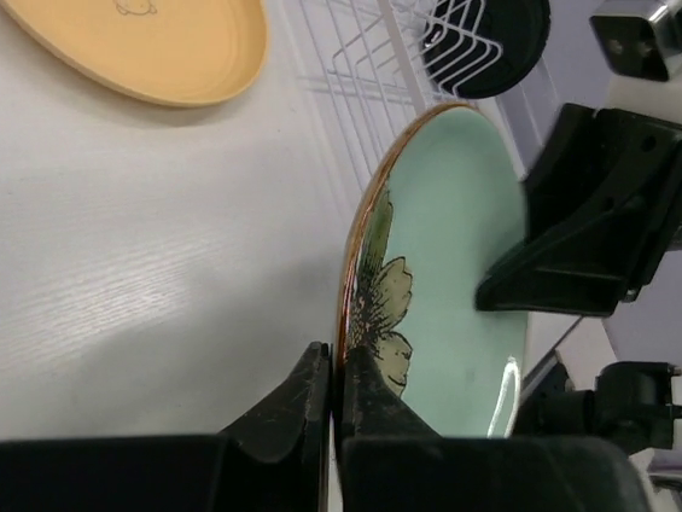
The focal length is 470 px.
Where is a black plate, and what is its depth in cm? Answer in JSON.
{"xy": [518, 24], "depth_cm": 52.4}
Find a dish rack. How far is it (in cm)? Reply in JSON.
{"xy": [376, 45], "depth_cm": 52.8}
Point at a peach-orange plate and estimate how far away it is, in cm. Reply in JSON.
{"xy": [174, 53], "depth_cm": 33.5}
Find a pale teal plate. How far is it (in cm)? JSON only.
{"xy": [439, 214], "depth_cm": 19.7}
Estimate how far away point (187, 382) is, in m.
0.289
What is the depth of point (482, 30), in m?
0.547
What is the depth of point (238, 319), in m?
0.324
